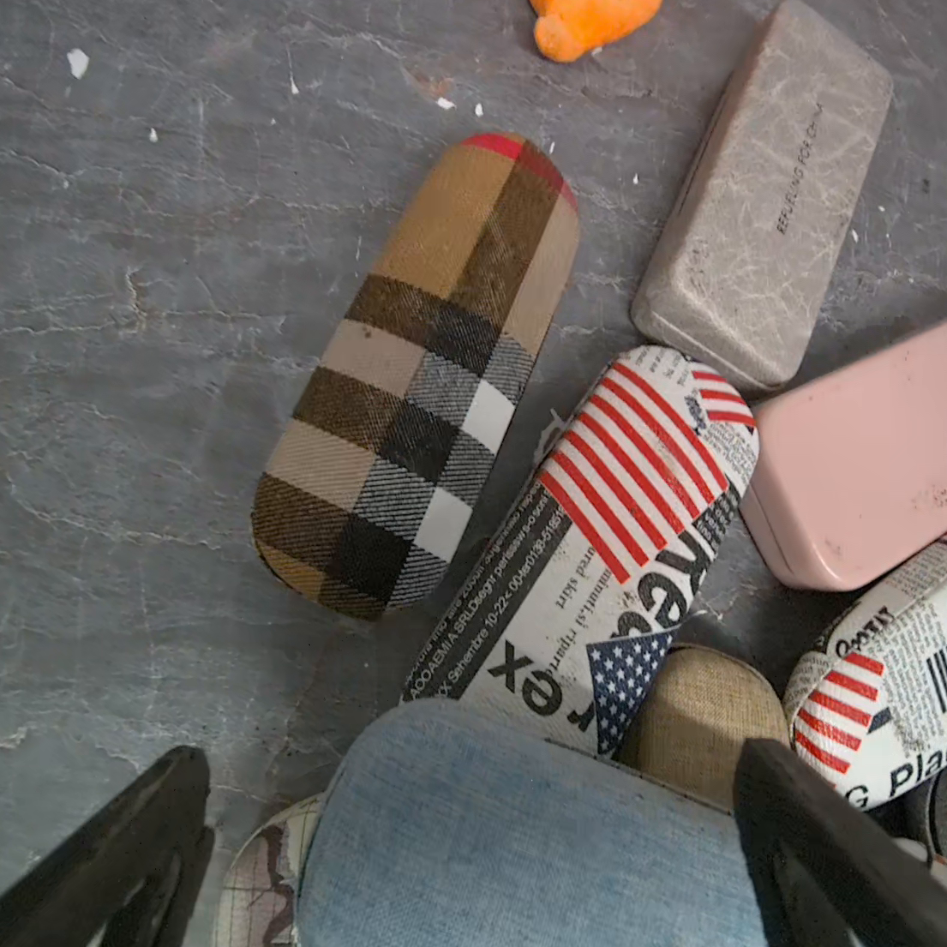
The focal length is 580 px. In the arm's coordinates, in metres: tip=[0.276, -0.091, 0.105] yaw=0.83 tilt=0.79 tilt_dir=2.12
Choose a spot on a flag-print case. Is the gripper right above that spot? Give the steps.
Flag-print case: pixel (549, 639)
Going straight down, the gripper lands at: (441, 756)
Error right in the image ≈ 0.038 m
Error up in the image ≈ 0.022 m
Image right, in the arm's axes = (cos(yaw), sin(yaw)) = (cos(0.83), sin(0.83)) = (0.675, 0.738)
Image up, in the arm's axes = (-sin(yaw), cos(yaw)) = (-0.738, 0.675)
Move = error right * image right + error up * image up = 0.038 * (0.675, 0.738) + 0.022 * (-0.738, 0.675) = (0.009, 0.043) m
Goal = tip + move = (0.276, -0.091) + (0.009, 0.043) = (0.285, -0.048) m
Length of the move = sqrt(0.009^2 + 0.043^2) = 0.044 m
Lined up (within 0.02 m)? 0.044 >= 0.02, so no
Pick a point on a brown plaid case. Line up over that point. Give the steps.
Brown plaid case: pixel (378, 468)
Going straight down, the gripper lands at: (441, 756)
Error right in the image ≈ -0.013 m
Error up in the image ≈ 0.065 m
Image right, in the arm's axes = (cos(yaw), sin(yaw)) = (cos(0.83), sin(0.83)) = (0.675, 0.738)
Image up, in the arm's axes = (-sin(yaw), cos(yaw)) = (-0.738, 0.675)
Move = error right * image right + error up * image up = -0.013 * (0.675, 0.738) + 0.065 * (-0.738, 0.675) = (-0.057, 0.034) m
Goal = tip + move = (0.276, -0.091) + (-0.057, 0.034) = (0.219, -0.057) m
Length of the move = sqrt((-0.057)^2 + 0.034^2) = 0.066 m
Lined up already (within 0.02 m)? 0.066 >= 0.02, so no
